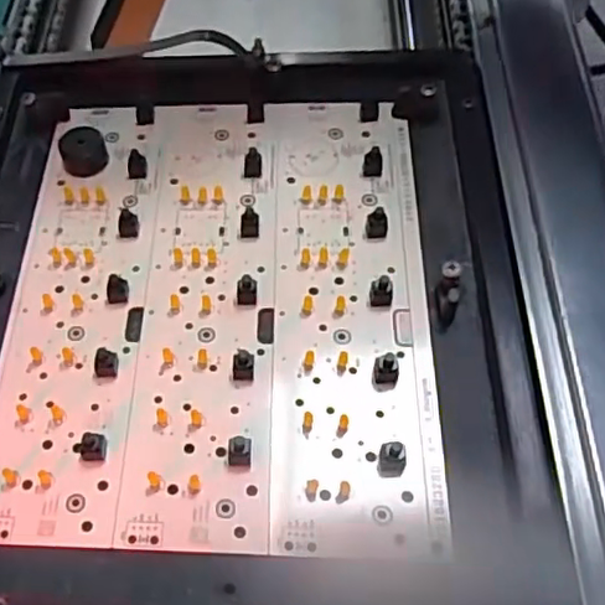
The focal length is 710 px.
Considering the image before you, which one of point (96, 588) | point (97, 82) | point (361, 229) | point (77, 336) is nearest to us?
point (96, 588)

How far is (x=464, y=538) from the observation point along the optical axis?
0.791ft

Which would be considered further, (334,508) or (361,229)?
(361,229)

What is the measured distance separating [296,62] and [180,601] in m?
0.255

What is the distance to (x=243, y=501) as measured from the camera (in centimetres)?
24.4

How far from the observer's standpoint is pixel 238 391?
0.269m

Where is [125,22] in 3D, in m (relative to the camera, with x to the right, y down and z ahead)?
(-0.134, -0.210, 0.540)

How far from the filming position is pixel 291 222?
31.5 centimetres

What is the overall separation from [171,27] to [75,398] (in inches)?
15.02

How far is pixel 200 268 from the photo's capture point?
0.987ft

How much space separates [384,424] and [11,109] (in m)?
0.233

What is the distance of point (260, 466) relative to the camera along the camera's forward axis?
251mm

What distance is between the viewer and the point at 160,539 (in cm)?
23.5

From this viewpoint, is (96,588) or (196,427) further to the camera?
(196,427)

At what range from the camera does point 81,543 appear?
0.233 metres

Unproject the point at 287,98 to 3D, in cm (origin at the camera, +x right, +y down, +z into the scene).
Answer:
(-0.9, -9.9, 35.6)

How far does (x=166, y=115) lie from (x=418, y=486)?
21.1 centimetres

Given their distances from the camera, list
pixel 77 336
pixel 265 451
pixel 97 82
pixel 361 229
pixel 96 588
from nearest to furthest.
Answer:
pixel 96 588 < pixel 265 451 < pixel 77 336 < pixel 361 229 < pixel 97 82

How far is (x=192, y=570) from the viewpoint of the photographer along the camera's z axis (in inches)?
9.08

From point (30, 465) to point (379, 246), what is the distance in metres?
0.166

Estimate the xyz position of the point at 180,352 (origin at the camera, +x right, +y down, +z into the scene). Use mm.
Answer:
(-49, 20, 278)

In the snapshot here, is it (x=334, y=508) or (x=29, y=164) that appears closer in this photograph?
(x=334, y=508)

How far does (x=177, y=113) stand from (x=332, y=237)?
105 millimetres
